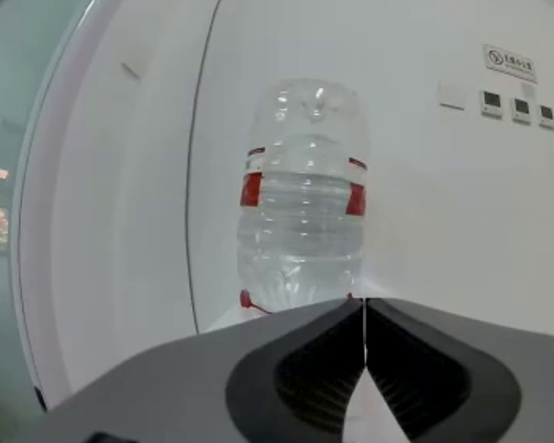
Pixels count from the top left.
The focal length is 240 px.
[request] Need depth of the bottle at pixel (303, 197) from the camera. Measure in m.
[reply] Approximately 0.395 meters
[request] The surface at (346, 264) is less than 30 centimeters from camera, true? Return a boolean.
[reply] False
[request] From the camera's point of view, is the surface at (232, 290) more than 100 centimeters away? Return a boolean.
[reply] False
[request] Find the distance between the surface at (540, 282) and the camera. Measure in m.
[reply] Approximately 0.494 meters
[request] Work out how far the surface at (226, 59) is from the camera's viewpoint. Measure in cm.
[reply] Approximately 68.1 centimeters
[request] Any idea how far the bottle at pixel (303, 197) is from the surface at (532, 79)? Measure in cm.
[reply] Approximately 105.1 centimeters
